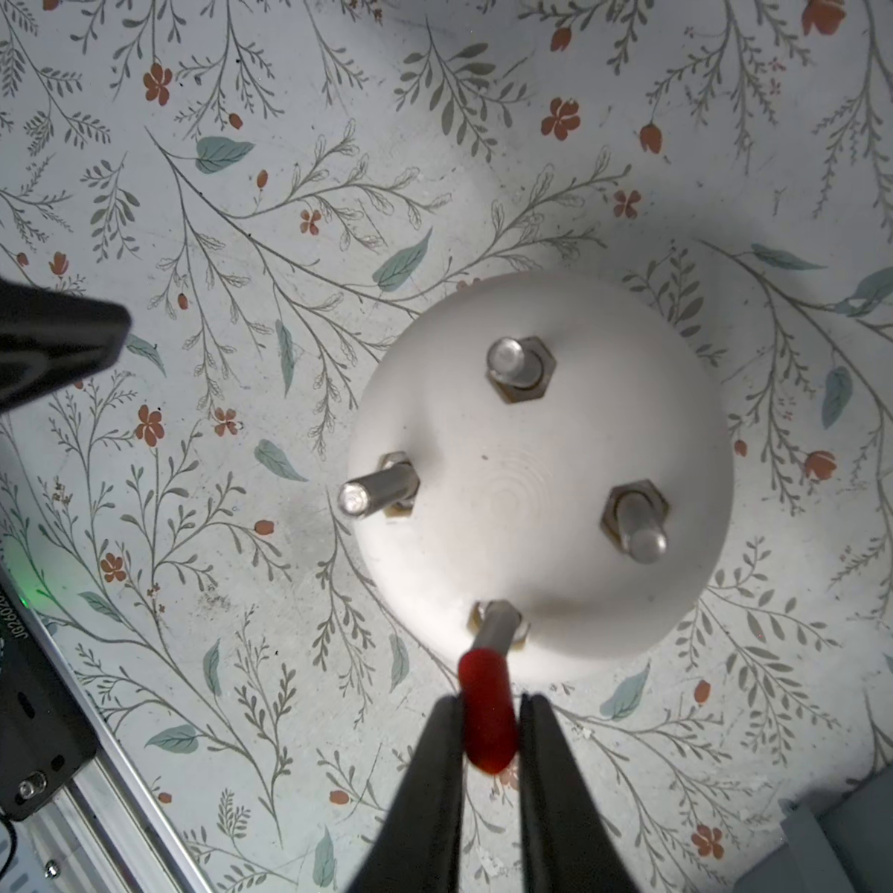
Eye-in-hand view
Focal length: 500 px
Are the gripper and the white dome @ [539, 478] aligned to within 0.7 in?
No.

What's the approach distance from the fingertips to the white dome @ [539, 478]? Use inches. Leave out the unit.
1.2

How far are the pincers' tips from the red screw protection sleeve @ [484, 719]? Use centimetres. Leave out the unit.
1.8

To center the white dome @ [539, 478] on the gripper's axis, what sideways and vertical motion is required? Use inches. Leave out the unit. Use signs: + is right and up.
[0.3, 1.3]

